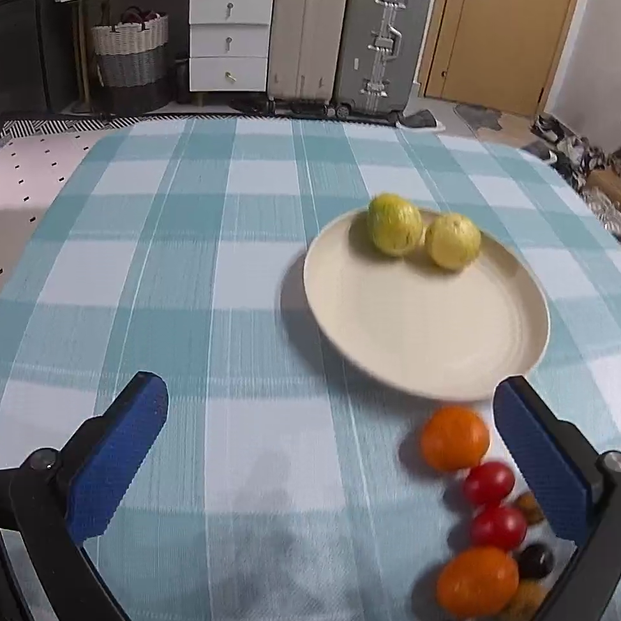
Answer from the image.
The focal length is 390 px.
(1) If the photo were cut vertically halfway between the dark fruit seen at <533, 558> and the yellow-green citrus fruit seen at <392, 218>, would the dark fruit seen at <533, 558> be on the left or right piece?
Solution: Right.
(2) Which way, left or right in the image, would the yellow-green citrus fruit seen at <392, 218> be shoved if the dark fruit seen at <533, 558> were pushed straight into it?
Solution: Left.
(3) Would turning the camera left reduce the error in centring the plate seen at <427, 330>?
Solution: No.
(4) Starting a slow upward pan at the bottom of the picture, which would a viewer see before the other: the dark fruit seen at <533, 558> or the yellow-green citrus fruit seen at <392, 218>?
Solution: The dark fruit.
